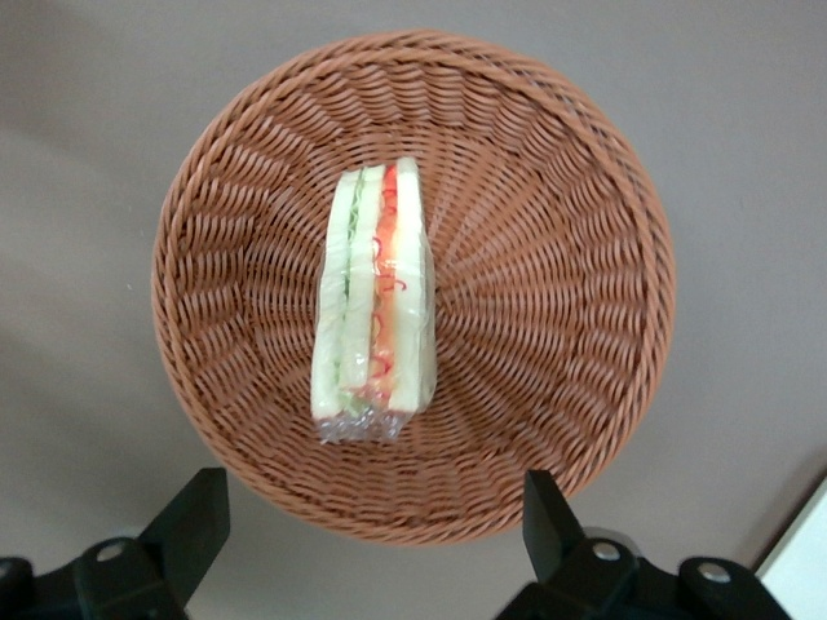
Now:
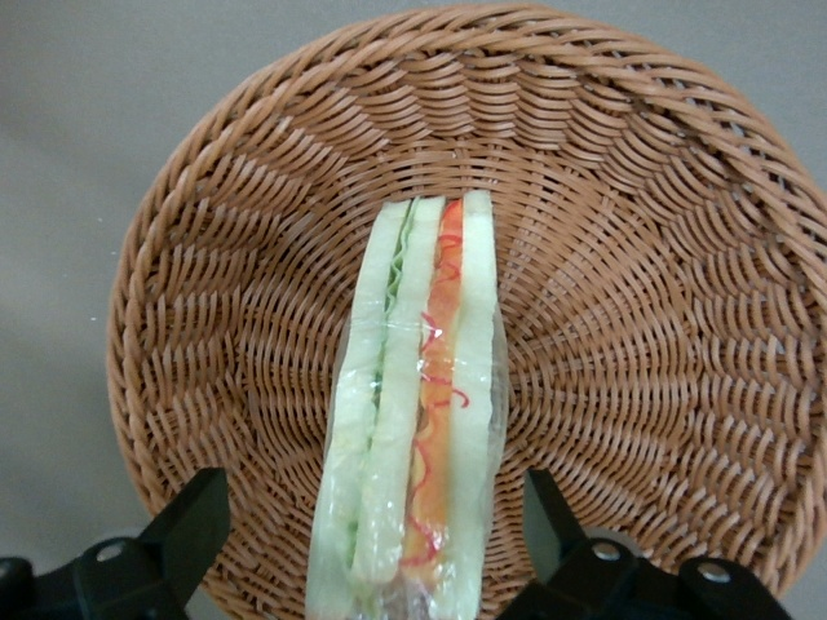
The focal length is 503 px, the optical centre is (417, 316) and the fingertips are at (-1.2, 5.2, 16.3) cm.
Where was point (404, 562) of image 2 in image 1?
[370, 377]
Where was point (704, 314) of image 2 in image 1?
[578, 232]
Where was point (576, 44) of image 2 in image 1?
[456, 52]
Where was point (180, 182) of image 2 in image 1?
[199, 167]
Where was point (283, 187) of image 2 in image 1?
[270, 168]
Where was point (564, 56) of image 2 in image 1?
[449, 61]
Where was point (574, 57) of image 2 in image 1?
[455, 61]
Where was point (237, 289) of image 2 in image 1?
[240, 249]
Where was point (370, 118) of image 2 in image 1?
[327, 113]
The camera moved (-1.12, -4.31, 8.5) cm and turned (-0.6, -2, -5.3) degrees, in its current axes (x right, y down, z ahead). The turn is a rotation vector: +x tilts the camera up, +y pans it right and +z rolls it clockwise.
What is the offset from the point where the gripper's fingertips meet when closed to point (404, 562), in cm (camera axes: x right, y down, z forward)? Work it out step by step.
Same point in image 1: (370, 377)
Lens distortion: small
Without the rotation = (370, 377) rotated by (0.6, 2, 5.3) degrees = (383, 368)
Disparity in y = 368 - 562 = -194 px
Pixels from centre = 368 - 316 = 52 px
Depth = (focal length · move down - pixels from centre · move ahead) / disparity = (503 · (-4.31) - 52 · 8.5) / (-194) = (-2167.93 - 442) / (-194) = -2609.93 / (-194) = 13.5 cm
Right of the camera = (x - centre x) · depth / focal length = (404 - 417) · 13.5 / 503 = -0.3 cm
Down from the camera = (y - centre y) · depth / focal length = (562 - 316) · 13.5 / 503 = 6.6 cm
From the fingertips = (right, down, depth) - fingertips = (-0.3, 6.6, 13.5) - (-1.2, 5.2, 16.3) = (0.9, 1.4, -2.8) cm
If I closed now, would that point be between the fingertips? maybe
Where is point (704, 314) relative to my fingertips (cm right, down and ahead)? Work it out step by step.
Same point in image 1: (578, 232)
Lens distortion: small
Without the rotation = (578, 232) rotated by (0.6, 2, 5.3) degrees = (605, 242)
Disparity in x = 605 - 704 = -99 px
Pixels from centre = 605 - 417 = 188 px
Depth = (focal length · move right - pixels from centre · move ahead) / disparity = (503 · (-1.12) - 188 · 8.5) / (-99) = (-563.36 - 1598) / (-99) = -2161.36 / (-99) = 21.8 cm
Right of the camera ≈ 12.6 cm
Down from the camera ≈ -0.1 cm
From the fingertips = (right, down, depth) - fingertips = (12.6, -0.1, 21.8) - (-1.2, 5.2, 16.3) = (13.8, -5.3, 5.5) cm
If I closed now, would that point be between the fingertips? no
